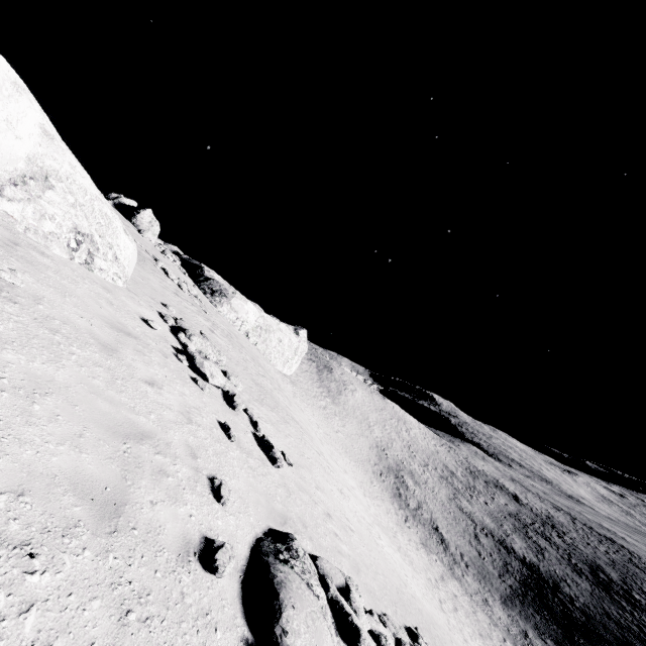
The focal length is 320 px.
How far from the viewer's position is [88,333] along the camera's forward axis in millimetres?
6742

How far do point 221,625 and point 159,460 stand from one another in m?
2.51

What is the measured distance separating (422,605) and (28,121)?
23.8m

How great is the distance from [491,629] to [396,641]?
1164 inches

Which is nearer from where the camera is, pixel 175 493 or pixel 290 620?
pixel 290 620

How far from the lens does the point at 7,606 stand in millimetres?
2291

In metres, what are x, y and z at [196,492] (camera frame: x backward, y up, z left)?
(-5.50, -2.88, 2.16)

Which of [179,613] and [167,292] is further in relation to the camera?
[167,292]

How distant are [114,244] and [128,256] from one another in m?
0.84

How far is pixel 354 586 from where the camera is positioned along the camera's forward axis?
791 cm

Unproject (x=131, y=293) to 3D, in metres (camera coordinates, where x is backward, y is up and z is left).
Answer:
(-12.06, 1.11, 7.14)

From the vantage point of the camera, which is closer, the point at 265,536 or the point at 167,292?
the point at 265,536

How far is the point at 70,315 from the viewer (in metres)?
6.72

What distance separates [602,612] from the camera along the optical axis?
129ft

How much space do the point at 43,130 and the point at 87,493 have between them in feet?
34.1

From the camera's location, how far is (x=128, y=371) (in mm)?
6879

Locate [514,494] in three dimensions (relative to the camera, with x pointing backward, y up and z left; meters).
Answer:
(-73.19, -38.77, -43.34)

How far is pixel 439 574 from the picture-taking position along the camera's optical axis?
3142 cm

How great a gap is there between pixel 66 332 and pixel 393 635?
10444 millimetres

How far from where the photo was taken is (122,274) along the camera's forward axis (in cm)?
1197

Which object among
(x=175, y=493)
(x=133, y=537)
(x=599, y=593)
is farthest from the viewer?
(x=599, y=593)

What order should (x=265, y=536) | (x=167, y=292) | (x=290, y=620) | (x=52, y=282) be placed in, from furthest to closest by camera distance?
(x=167, y=292), (x=52, y=282), (x=265, y=536), (x=290, y=620)

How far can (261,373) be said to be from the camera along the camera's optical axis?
87.1ft
